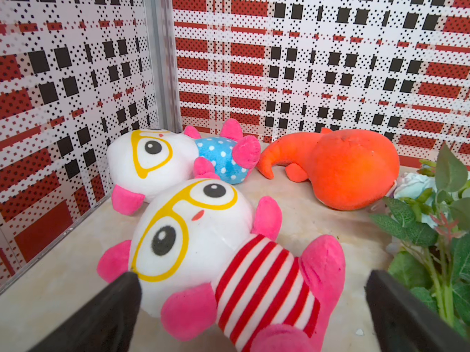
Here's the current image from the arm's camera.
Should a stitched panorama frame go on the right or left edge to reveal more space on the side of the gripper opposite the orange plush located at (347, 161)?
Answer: left
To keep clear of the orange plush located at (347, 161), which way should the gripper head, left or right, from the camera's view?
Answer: left
